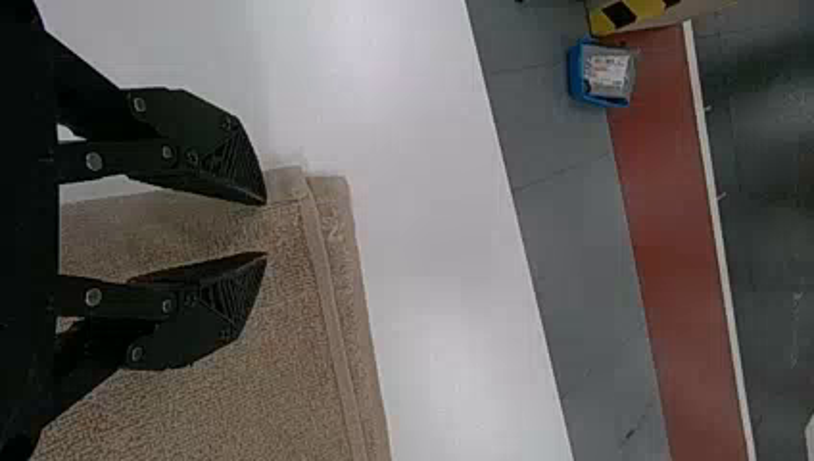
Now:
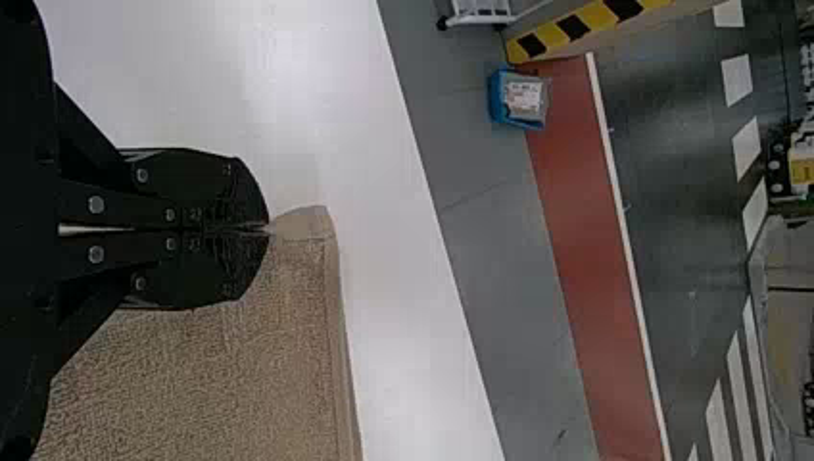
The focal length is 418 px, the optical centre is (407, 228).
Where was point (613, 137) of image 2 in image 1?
[709, 116]
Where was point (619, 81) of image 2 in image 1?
[721, 53]
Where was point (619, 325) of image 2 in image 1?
[703, 325]
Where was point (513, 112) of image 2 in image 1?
[594, 89]
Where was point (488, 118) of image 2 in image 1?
[566, 95]
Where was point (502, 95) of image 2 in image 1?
[582, 70]
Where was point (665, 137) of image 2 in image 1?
[774, 117]
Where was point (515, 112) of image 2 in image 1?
[596, 89]
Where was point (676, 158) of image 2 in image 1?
[788, 141]
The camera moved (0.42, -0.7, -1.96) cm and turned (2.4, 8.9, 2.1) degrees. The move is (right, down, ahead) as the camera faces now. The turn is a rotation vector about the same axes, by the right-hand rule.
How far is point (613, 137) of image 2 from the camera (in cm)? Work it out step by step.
Match in image 1: (709, 116)
Lens distortion: small
With the camera's turn undone = (709, 116) rotated by (-2.4, -8.9, -2.1) degrees = (614, 135)
Disparity in y = 135 − 137 = -2 px, too small to triangulate
Estimated depth ≈ 265.2 cm
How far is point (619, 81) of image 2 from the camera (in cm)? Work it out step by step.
Match in image 1: (721, 53)
Lens distortion: small
With the camera's turn undone = (721, 53) rotated by (-2.4, -8.9, -2.1) degrees = (620, 79)
Disparity in y = 79 − 81 = -2 px, too small to triangulate
Estimated depth ≈ 278.4 cm
